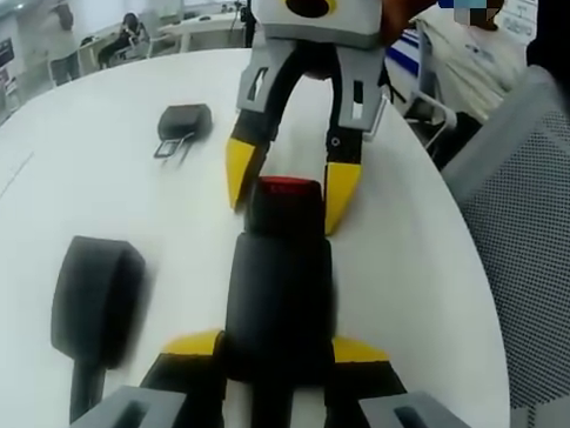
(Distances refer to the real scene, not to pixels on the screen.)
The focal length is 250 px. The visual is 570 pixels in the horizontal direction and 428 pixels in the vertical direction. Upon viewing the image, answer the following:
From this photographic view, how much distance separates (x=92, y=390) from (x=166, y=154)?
0.693 feet

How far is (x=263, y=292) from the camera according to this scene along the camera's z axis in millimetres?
110

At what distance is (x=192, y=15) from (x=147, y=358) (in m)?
4.711

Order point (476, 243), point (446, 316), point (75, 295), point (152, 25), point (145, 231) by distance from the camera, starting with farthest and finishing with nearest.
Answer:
point (152, 25) → point (476, 243) → point (145, 231) → point (446, 316) → point (75, 295)

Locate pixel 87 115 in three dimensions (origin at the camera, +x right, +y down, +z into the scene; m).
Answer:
(-0.330, -0.170, 0.298)

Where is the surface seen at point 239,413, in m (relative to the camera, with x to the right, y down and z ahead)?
(-0.022, 0.101, 0.095)

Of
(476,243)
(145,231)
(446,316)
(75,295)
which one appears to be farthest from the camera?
(476,243)

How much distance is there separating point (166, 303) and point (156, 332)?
0.019 meters

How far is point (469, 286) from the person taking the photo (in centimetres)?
15.0

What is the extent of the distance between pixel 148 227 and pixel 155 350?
0.092m

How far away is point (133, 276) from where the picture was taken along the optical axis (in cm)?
12.8

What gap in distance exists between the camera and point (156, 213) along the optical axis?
17.5 cm

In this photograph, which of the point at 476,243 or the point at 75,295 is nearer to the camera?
the point at 75,295

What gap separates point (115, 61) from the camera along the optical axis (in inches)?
123.53

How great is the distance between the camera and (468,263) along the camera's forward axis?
6.44 inches

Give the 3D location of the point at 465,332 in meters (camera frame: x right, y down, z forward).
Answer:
(0.129, 0.081, 0.126)

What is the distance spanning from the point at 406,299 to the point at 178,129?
247mm

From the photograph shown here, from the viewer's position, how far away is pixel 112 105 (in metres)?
0.316

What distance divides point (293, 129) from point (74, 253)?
23.6 centimetres

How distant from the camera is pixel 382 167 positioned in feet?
0.761

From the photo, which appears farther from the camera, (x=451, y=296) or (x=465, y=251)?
(x=465, y=251)

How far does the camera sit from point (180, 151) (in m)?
0.228

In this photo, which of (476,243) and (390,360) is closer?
(390,360)
